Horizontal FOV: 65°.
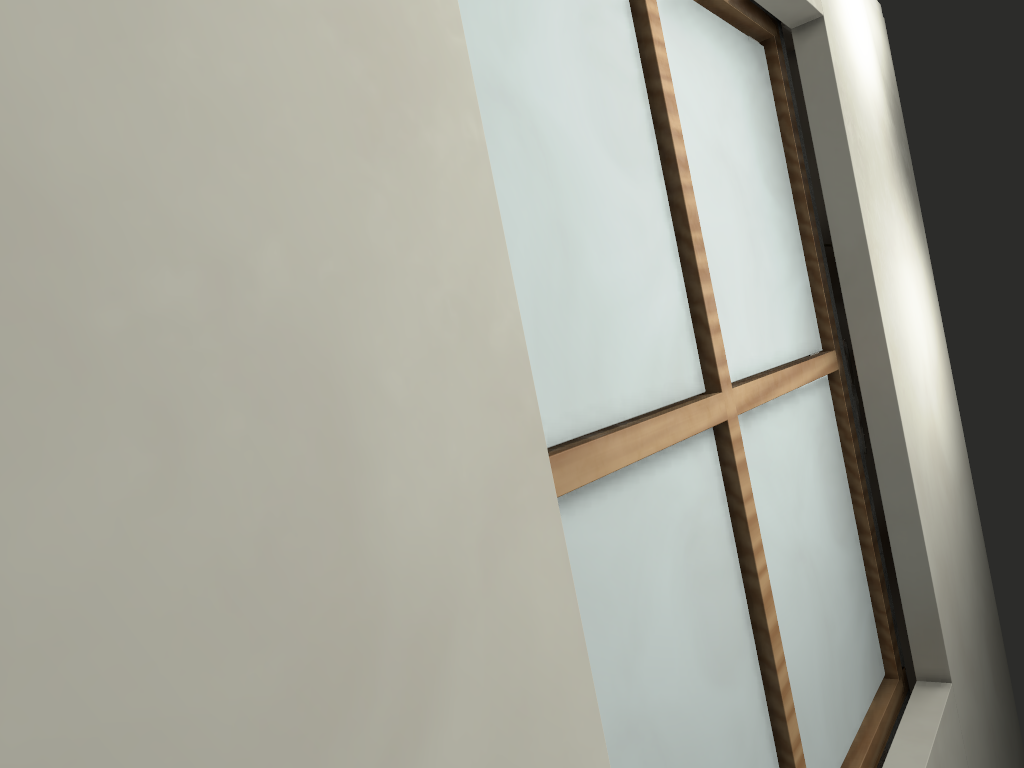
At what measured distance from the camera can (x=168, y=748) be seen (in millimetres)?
410

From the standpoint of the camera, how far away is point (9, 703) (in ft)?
1.172

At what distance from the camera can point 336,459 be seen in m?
0.526

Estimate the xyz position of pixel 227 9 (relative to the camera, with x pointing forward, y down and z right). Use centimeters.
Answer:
(51.1, -24.0, -18.3)

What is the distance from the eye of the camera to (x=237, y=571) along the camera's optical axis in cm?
45.7

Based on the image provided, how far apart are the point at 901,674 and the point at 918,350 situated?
87.7cm

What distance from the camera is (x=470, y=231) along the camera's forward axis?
0.679 m

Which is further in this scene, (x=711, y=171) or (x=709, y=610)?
(x=711, y=171)

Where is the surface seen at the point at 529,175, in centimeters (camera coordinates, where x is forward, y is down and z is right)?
(103.6, -27.2, 2.3)

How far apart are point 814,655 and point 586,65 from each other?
122.3 cm

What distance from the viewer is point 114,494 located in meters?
0.408

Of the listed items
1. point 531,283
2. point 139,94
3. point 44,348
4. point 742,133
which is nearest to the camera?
point 44,348

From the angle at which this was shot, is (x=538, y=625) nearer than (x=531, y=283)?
Yes

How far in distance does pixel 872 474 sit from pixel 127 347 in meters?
2.780

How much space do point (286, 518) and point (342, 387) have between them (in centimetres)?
9.8

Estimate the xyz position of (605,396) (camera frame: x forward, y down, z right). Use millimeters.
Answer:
(1107, 17, 130)

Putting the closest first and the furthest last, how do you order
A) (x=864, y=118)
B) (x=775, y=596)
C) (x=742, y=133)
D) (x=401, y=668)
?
1. (x=401, y=668)
2. (x=775, y=596)
3. (x=742, y=133)
4. (x=864, y=118)

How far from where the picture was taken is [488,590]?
62.8 cm

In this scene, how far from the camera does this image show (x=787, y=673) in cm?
142.3

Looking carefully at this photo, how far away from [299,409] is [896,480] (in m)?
1.822

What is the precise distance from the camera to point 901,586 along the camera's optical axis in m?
1.983

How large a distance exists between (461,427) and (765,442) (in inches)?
43.14

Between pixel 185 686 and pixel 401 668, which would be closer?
pixel 185 686
